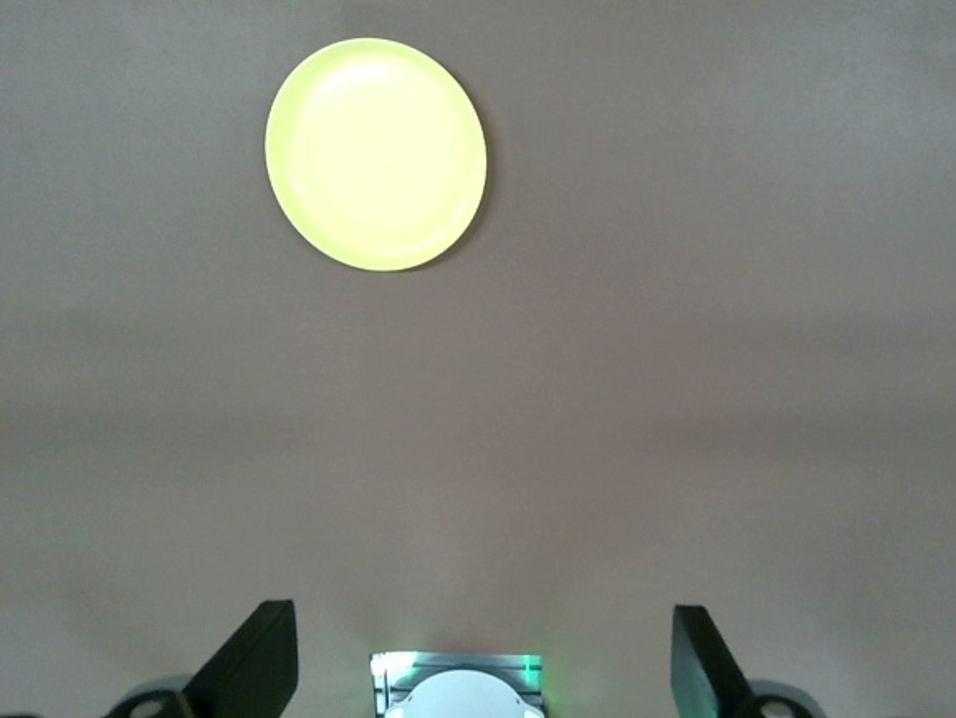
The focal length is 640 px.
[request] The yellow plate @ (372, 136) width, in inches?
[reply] 7.4
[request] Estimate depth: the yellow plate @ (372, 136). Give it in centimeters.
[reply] 54.5
